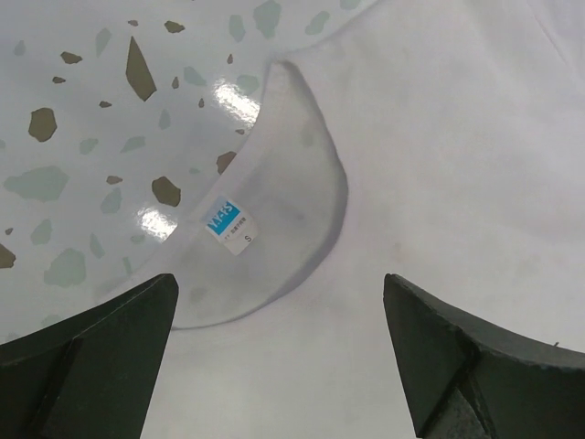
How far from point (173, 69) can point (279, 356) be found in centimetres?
18.5

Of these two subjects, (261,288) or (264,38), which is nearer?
(264,38)

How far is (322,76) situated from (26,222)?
0.192 meters

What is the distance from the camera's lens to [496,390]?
6.6 centimetres

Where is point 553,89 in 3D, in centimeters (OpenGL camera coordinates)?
(15.5, 8.1, -21.4)

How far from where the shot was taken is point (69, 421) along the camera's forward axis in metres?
0.078

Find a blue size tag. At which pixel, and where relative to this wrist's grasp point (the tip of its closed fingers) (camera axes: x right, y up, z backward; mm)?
(229, 222), offset (-33, 24, -66)

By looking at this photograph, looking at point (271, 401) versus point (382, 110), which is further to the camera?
point (271, 401)

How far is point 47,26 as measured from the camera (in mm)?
189

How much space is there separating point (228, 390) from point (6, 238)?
6.40 inches

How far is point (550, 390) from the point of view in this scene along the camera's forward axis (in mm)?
53

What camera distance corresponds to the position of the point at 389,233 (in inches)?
8.74

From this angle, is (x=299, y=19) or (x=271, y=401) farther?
(x=271, y=401)

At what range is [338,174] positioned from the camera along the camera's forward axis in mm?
214

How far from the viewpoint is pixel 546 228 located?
229 millimetres

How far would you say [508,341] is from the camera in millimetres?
79

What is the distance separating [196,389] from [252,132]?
16.7 cm

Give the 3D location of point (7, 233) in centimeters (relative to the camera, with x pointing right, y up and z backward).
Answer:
(-17.0, -0.7, -20.6)
